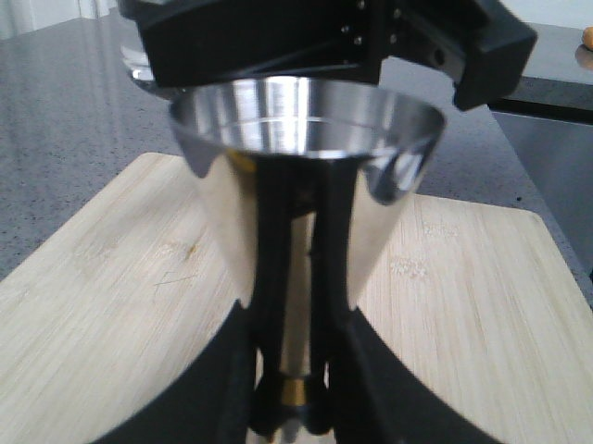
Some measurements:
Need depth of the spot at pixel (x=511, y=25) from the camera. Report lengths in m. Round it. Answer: 0.12 m
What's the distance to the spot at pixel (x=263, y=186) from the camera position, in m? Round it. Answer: 0.06 m
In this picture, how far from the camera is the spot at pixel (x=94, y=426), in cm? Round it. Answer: 16 cm
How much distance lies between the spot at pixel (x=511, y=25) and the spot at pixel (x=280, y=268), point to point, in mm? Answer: 92 mm
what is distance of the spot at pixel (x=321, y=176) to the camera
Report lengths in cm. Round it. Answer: 6 cm
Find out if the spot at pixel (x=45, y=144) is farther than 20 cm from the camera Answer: yes
